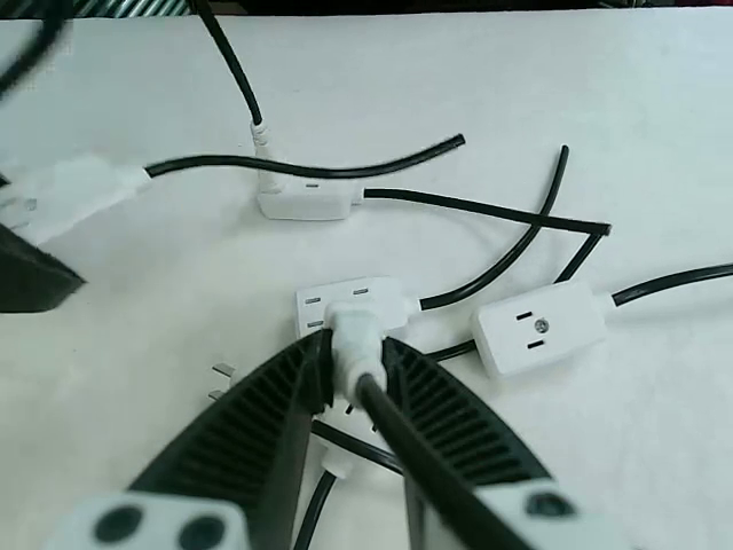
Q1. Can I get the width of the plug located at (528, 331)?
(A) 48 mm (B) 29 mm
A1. B

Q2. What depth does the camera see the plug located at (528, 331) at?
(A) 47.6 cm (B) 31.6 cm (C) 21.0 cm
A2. C

